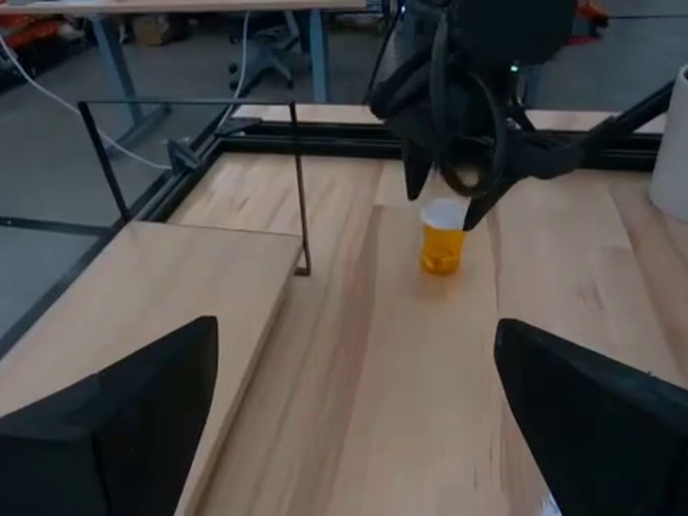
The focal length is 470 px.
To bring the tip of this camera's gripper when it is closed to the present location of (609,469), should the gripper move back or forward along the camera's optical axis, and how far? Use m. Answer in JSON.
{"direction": "back", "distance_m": 0.036}

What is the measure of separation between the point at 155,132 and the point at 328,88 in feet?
3.73

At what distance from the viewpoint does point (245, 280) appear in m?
0.41

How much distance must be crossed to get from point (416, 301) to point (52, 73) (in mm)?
4496

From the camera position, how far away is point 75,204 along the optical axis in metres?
2.21

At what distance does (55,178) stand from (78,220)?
1.673 ft

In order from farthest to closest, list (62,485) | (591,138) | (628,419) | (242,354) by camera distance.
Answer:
(591,138), (242,354), (628,419), (62,485)

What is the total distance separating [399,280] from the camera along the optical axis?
471mm

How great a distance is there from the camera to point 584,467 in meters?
0.08

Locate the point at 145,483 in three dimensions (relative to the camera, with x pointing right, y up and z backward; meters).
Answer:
(-0.030, -0.035, -0.069)

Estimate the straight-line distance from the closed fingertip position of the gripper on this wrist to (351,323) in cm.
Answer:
32.2

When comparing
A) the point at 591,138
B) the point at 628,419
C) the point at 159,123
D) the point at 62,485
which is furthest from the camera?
the point at 159,123

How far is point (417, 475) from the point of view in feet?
1.05

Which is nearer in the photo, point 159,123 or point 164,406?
point 164,406

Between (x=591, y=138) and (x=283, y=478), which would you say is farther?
(x=591, y=138)

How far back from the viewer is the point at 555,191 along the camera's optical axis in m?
0.58

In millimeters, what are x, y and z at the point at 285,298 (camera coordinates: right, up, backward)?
(-58, -40, -457)

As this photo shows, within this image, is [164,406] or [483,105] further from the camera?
[483,105]

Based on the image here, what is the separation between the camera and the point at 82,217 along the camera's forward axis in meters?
2.11

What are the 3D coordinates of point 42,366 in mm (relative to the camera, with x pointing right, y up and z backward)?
(-232, -83, -343)

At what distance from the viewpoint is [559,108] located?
2737 millimetres

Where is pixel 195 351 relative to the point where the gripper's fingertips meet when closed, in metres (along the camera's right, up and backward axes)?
(-0.034, 0.002, 0.023)

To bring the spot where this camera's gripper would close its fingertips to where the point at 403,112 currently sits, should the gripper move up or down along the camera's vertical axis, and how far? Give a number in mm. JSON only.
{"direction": "up", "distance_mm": 124}

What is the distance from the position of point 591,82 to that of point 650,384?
3519 mm

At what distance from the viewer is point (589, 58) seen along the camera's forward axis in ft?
11.03

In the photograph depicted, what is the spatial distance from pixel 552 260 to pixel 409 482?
284 mm

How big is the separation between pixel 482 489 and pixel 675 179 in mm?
413
